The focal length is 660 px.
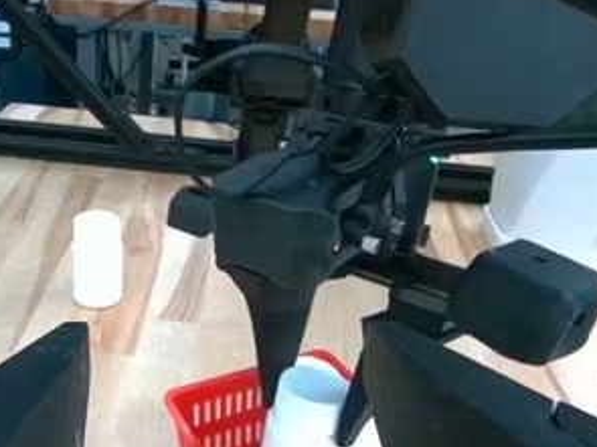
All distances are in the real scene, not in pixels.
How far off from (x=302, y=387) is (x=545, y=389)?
0.250 meters

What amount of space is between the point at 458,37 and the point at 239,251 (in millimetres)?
108

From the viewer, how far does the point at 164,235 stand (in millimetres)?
626

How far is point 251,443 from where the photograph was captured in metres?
0.401

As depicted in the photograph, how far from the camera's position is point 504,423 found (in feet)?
0.249

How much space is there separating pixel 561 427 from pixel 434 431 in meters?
0.018

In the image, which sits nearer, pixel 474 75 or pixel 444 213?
pixel 474 75

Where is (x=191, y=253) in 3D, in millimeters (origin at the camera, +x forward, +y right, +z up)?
(607, -101, -28)

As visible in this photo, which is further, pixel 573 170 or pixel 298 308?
pixel 573 170

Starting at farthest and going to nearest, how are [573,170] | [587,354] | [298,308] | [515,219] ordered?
[515,219], [573,170], [587,354], [298,308]

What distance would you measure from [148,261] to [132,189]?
0.152 meters

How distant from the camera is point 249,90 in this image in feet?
2.332

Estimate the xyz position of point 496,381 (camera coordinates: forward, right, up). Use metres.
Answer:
(0.087, 0.024, -0.020)

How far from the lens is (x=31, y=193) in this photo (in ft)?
2.187

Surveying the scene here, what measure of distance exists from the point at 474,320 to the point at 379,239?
0.047 m

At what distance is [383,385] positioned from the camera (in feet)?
0.339

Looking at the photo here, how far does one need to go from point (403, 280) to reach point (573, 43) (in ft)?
0.379

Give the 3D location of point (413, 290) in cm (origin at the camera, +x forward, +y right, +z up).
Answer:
(28.0, 4.5, -2.7)

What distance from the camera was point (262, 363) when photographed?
0.326 m

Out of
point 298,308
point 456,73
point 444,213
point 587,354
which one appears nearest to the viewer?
point 456,73

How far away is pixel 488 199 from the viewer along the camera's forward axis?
31.25 inches

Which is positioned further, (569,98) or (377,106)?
(377,106)

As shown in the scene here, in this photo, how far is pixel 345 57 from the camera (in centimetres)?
28.5
